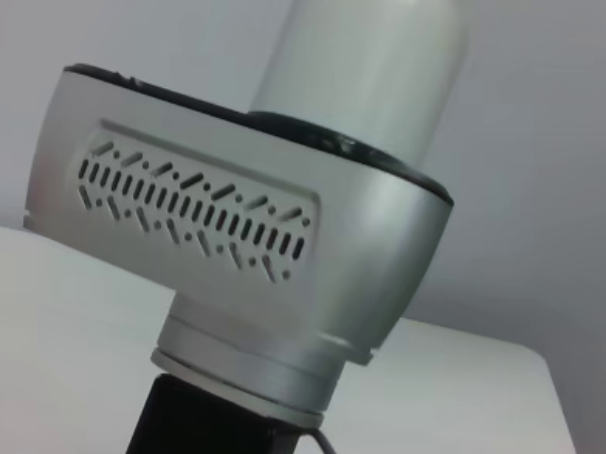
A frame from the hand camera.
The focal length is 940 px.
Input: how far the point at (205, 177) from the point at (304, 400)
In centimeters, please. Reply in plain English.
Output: It's about 7.3cm.
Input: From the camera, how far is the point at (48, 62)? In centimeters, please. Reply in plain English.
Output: Estimated at 89.7cm.
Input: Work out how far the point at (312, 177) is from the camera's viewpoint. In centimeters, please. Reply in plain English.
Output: Looks like 26.5cm.
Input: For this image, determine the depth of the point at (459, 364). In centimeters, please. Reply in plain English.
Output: Close to 80.0cm.
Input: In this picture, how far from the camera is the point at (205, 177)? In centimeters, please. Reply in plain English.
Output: 27.6cm, roughly.
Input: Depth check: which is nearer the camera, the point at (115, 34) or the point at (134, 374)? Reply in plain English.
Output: That's the point at (134, 374).
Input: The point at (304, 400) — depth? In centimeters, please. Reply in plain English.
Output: 28.5cm, roughly.
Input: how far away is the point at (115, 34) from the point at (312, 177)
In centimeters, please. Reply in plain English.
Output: About 67.0cm apart.
